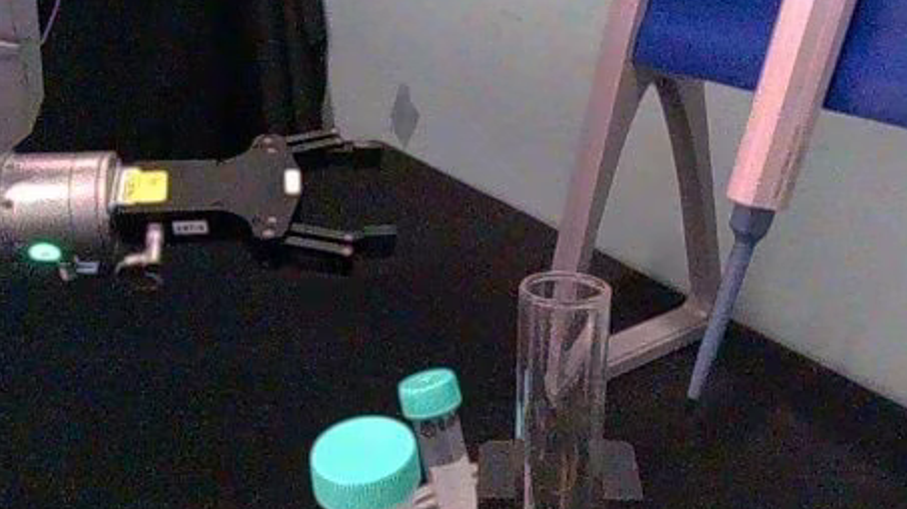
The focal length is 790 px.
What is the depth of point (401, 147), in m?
0.961
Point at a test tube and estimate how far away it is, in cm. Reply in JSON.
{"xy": [561, 345], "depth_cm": 13.8}
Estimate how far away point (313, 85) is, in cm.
107.3
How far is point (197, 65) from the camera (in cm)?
101.3
